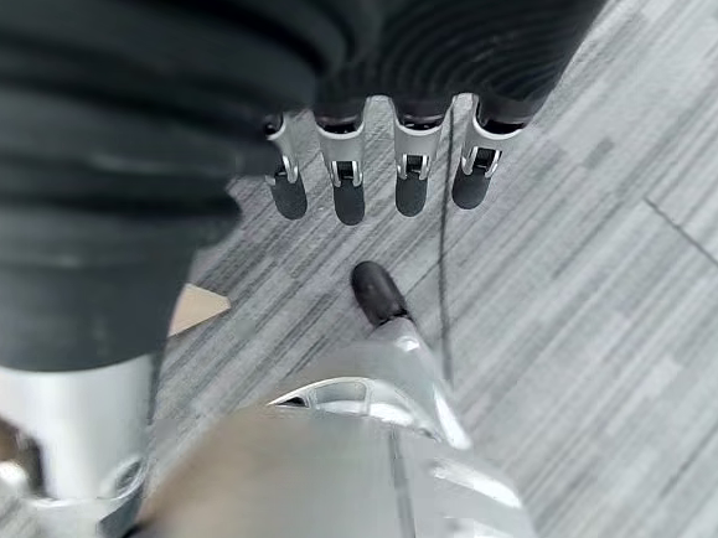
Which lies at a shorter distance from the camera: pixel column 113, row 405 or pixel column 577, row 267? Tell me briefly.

pixel column 113, row 405

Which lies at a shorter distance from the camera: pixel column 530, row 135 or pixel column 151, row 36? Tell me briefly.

pixel column 151, row 36

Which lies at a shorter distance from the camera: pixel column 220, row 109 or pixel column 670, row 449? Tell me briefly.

pixel column 220, row 109

